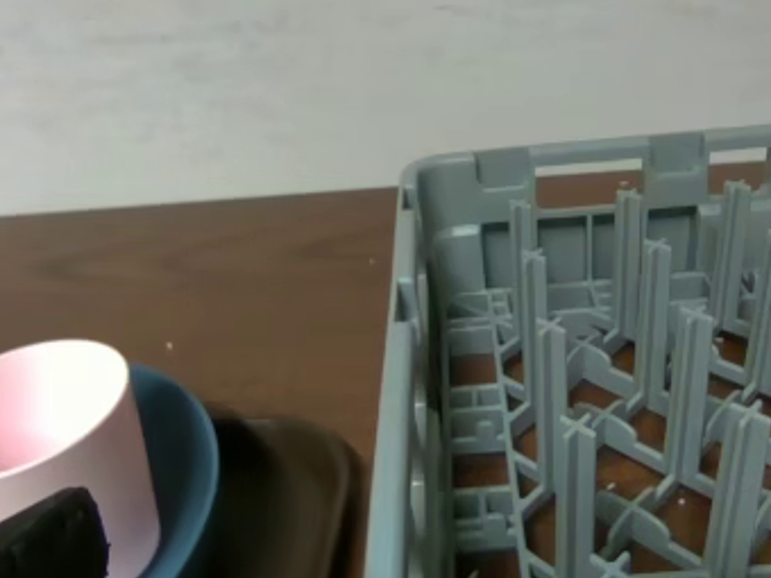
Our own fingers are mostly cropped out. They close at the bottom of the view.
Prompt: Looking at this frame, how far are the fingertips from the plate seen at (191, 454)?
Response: 9.3 inches

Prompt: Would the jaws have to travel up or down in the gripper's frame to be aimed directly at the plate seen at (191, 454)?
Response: down

